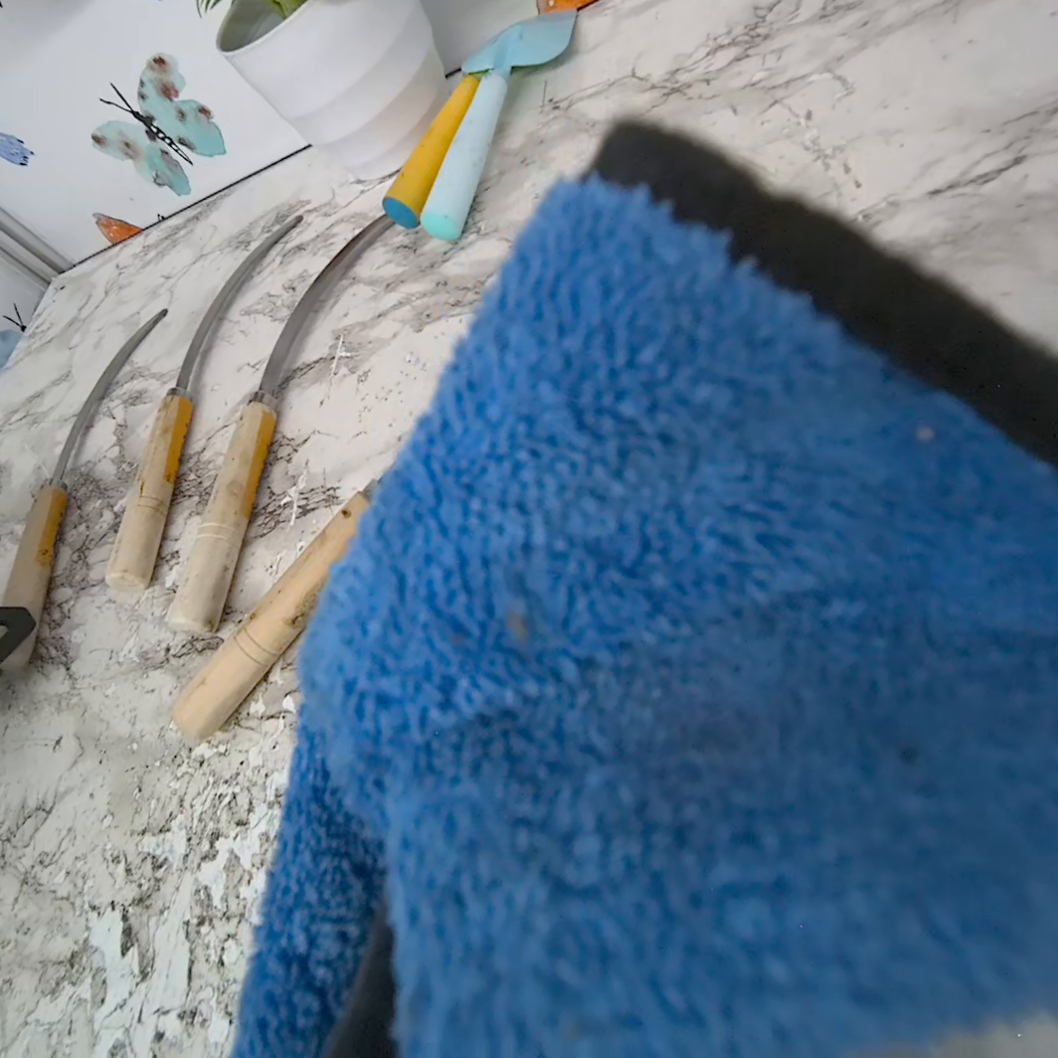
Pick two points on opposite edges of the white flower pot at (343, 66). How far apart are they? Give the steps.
Real span ~ 11.3 cm
Opposite edges: (265, 100), (435, 46)
Span in the image = sqrt((435 - 265)**2 + (100 - 46)**2) = 178 px
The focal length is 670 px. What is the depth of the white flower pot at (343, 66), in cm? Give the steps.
Depth = focal length * real span / span in the image = 670 * 11.3 / 178 = 42.5 cm
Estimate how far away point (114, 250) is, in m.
0.704
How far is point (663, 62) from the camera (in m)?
0.369
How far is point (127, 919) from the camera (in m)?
0.294
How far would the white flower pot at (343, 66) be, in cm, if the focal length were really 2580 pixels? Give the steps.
Depth = focal length * real span / span in the image = 2580 * 11.3 / 178 = 163.8 cm
